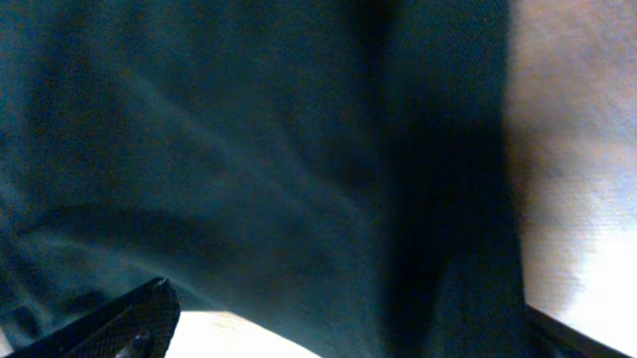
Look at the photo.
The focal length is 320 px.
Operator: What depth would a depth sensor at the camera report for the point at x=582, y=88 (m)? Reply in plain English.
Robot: In camera coordinates, the point at x=582, y=88 has a depth of 0.08 meters.
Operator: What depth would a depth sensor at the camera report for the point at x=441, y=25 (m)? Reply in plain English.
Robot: In camera coordinates, the point at x=441, y=25 has a depth of 0.09 meters.
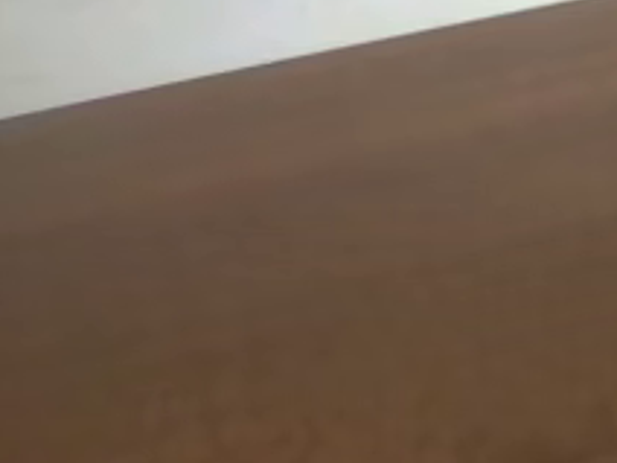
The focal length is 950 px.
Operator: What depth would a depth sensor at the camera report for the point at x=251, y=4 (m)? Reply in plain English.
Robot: In camera coordinates, the point at x=251, y=4 has a depth of 0.61 meters.
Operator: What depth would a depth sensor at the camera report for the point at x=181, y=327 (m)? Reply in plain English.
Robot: In camera coordinates, the point at x=181, y=327 has a depth of 0.40 meters.
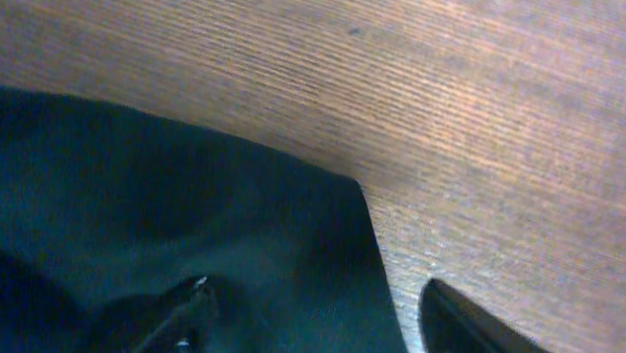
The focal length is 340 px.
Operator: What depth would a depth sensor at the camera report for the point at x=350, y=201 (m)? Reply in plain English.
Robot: In camera coordinates, the point at x=350, y=201 has a depth of 0.14 meters.
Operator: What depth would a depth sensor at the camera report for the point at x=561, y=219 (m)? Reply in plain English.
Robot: In camera coordinates, the point at x=561, y=219 has a depth of 0.14 meters.
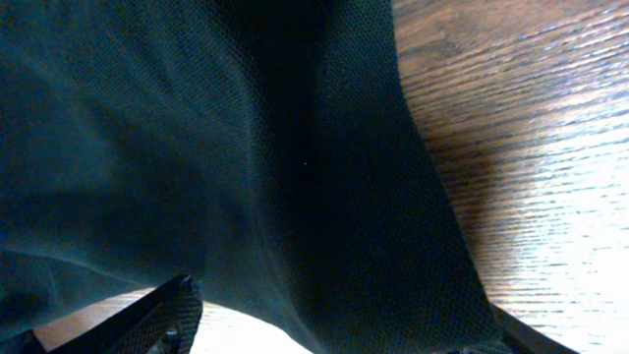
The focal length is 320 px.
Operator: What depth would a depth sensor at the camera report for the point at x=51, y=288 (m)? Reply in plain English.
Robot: In camera coordinates, the point at x=51, y=288 has a depth of 0.20 meters.
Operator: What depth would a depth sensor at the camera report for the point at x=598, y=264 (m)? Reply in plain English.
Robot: In camera coordinates, the point at x=598, y=264 has a depth of 0.08 meters.
